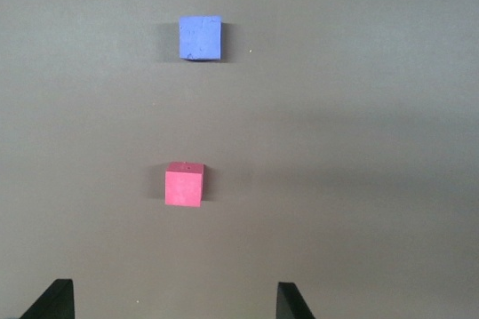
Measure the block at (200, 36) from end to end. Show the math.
Actual size ≈ 6.1 cm
Edge pixels: (200, 16), (200, 59)
Apparent size = 59 − 16 = 43 px
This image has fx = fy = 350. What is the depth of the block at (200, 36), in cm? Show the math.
Distance from the camera = focal length × actual size / apparent size = 350 × 6.1 / 43 = 49.7 cm
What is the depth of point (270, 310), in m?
0.698
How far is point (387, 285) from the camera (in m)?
0.665
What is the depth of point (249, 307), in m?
0.700
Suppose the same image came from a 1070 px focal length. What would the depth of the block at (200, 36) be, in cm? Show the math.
Distance from the camera = focal length × actual size / apparent size = 1070 × 6.1 / 43 = 151.8 cm
